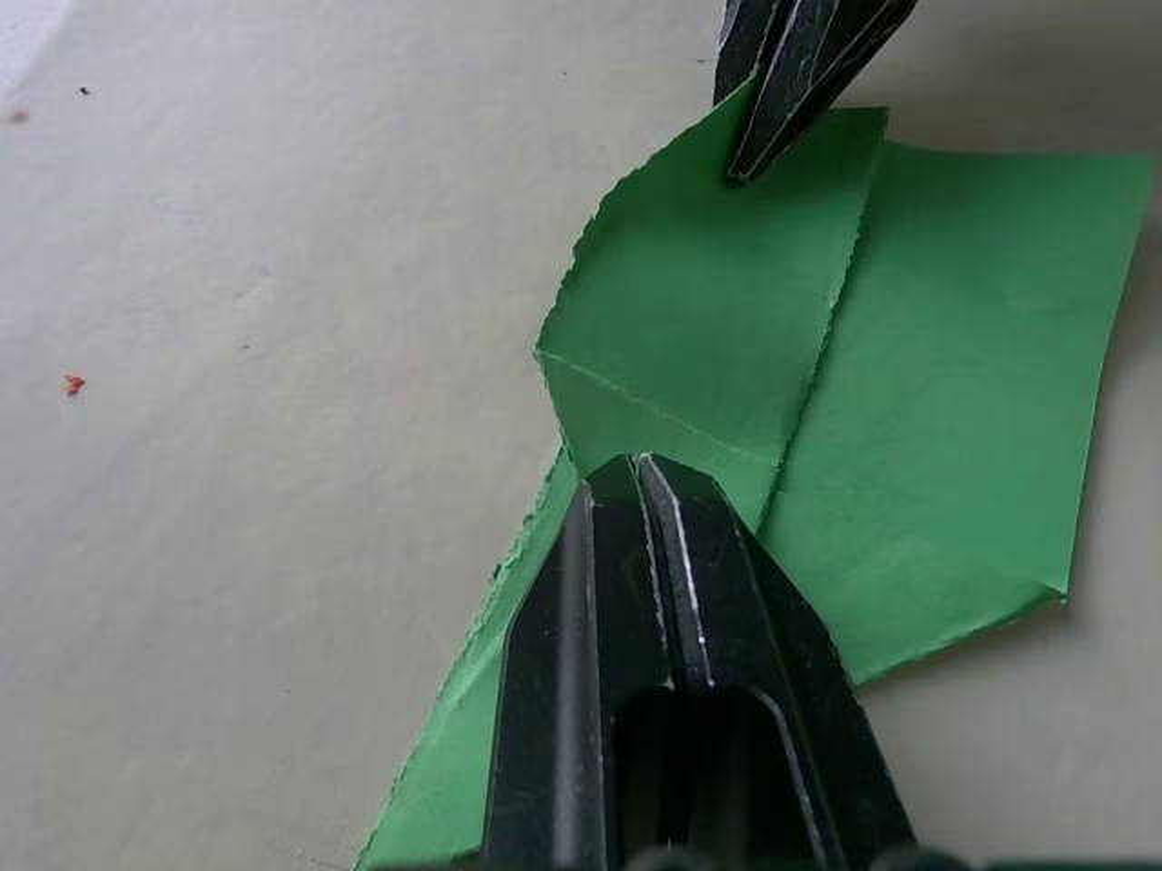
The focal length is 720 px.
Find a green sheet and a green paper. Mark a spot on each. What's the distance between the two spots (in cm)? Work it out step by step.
Green sheet: at (897, 449), depth ≈ 10.9 cm
Green paper: at (921, 521), depth ≈ 10.4 cm
Difference across the image ≈ 1.1 cm
Depth difference = 10.9 − 10.4 = 0.5 cm
Total distance = √(difference across the image² + depth difference²) = √(1.1² + 0.5²) = 1.2 cm
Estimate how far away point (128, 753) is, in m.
0.097
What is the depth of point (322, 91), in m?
0.152
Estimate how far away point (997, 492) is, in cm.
10.6
